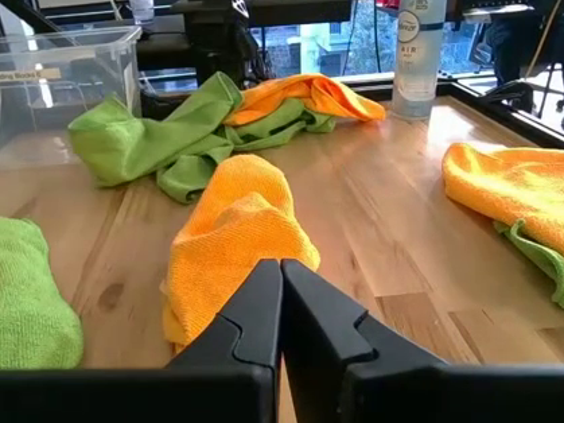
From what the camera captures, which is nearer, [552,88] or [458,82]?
[458,82]

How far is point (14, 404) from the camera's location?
3.3 cm

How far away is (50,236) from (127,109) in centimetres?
20.8

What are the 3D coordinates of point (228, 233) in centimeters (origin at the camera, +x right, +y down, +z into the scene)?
(-3.7, 1.5, 29.6)

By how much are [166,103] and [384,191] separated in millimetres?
425

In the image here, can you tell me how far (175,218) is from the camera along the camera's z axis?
1.412ft

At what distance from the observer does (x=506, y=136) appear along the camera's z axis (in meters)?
0.59

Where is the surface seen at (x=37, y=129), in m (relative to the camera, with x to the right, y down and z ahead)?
(-0.317, -0.105, 0.534)

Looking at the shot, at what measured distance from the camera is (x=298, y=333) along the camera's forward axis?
0.08 m

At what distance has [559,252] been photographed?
31.7 cm

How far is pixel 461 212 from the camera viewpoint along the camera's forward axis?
1.400 feet

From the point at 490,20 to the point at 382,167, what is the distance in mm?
2399

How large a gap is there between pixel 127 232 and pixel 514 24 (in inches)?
115.19

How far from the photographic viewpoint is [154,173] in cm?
52.9

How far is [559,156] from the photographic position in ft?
1.54

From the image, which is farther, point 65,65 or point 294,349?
point 65,65

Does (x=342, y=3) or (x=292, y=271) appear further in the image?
(x=342, y=3)

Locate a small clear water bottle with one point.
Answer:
[421, 27]
